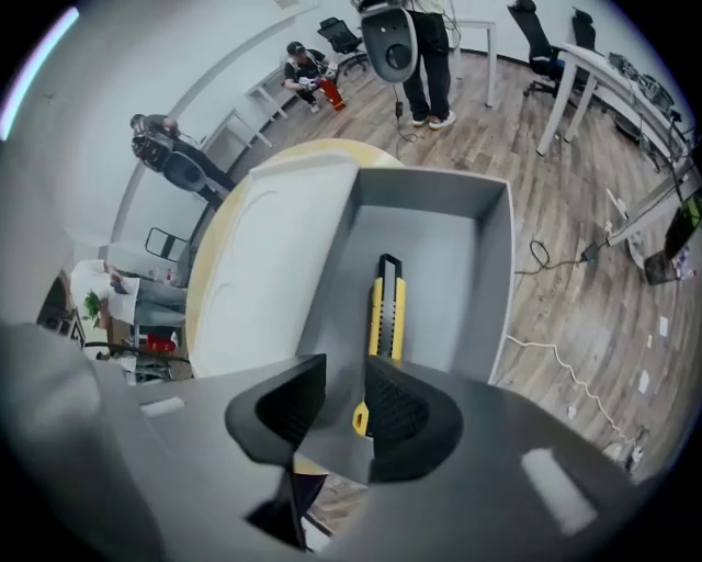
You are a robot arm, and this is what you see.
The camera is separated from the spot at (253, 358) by 11 cm.
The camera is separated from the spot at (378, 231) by 16 cm.
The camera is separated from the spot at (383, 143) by 106 cm.
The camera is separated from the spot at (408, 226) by 15 cm.
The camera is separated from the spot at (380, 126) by 111 cm.
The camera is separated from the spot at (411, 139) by 97 cm.
